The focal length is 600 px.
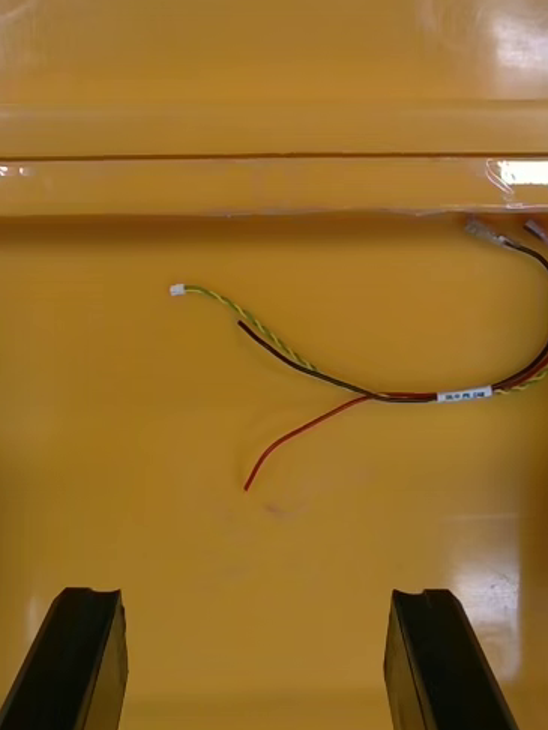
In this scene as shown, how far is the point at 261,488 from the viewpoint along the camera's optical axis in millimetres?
266

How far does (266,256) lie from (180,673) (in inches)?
7.90

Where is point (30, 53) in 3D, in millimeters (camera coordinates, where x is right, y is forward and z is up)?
(-92, 212, 118)

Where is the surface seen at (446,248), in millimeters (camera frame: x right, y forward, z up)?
(71, 243, 48)

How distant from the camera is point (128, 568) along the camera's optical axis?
0.893ft

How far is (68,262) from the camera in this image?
233mm

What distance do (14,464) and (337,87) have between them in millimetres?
206

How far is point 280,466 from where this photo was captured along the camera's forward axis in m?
0.264

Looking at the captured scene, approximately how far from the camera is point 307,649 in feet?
0.953

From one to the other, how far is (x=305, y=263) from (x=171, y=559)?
5.71 inches

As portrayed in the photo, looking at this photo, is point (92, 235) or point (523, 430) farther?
point (523, 430)

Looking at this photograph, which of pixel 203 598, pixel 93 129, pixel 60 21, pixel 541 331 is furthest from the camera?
pixel 203 598

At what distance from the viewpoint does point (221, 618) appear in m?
0.282

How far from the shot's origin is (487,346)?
0.839 feet

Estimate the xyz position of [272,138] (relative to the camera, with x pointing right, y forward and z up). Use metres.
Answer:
(0.000, 0.167, 0.066)

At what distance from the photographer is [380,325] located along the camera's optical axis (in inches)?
9.83

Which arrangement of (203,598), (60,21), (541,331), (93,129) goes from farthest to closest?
(203,598), (541,331), (60,21), (93,129)

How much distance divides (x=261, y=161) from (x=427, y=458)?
15.8 cm

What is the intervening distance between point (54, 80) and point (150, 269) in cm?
8.0

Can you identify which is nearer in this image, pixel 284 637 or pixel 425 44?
pixel 425 44

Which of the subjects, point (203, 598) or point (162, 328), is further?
point (203, 598)

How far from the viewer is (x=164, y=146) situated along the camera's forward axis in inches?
6.52

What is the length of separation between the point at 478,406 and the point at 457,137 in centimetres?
13.0
